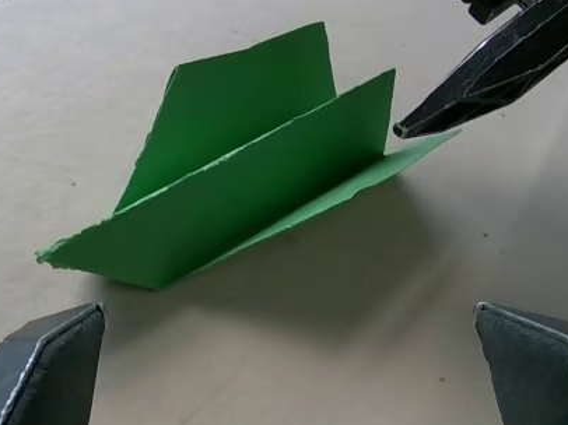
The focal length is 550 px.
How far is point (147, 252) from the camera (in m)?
0.155
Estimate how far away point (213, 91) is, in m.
0.181
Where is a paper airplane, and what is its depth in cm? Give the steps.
Location: (249, 185)
Edges: (184, 63), (267, 237)
Span in pixels = sqrt((267 - 184)**2 + (237 - 63)**2) = 193 px
Real span ~ 6.1 cm
Depth = focal length * real span / span in pixels = 550 * 6.1 / 193 = 17.4 cm
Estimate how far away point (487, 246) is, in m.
0.216
